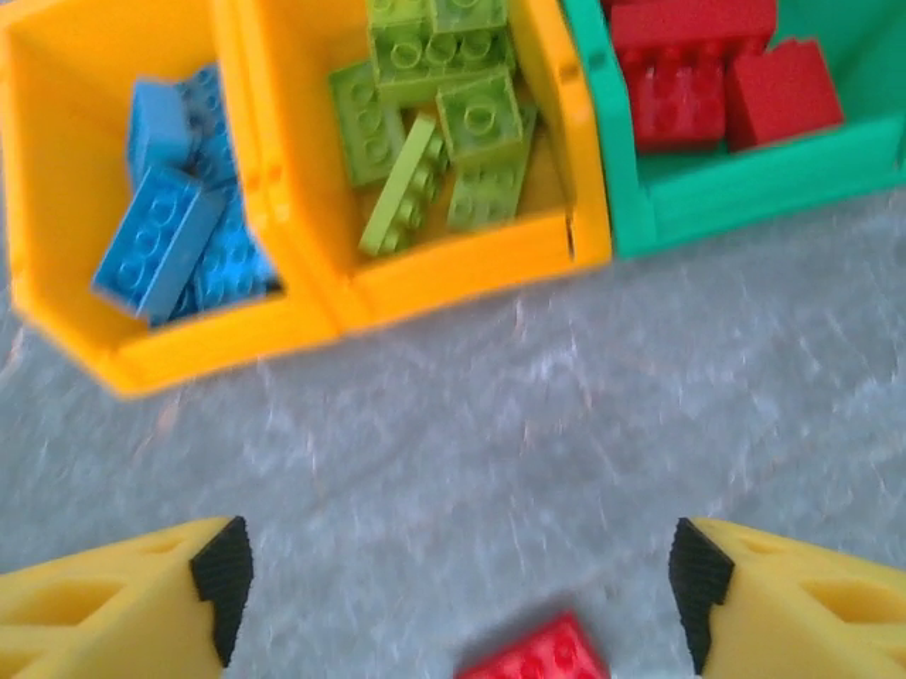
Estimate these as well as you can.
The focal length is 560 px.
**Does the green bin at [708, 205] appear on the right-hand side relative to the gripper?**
yes

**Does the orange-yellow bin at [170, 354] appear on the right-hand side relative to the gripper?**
no

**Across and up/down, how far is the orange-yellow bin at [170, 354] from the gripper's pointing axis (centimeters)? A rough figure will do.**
Aligning the claw with the orange-yellow bin at [170, 354] in the end effector's frame takes 13 cm to the left and 5 cm down.

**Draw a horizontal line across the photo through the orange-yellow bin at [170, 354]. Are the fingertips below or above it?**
The fingertips appear below the orange-yellow bin at [170, 354] in the photo.

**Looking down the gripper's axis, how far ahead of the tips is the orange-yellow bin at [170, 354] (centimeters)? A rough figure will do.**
The fingertips would draw even with the orange-yellow bin at [170, 354] after a forward move of 15 cm.

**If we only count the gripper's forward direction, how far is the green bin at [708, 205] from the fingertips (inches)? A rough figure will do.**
In the pointing direction, the distance still to close between the jaws and the green bin at [708, 205] is 6 in.

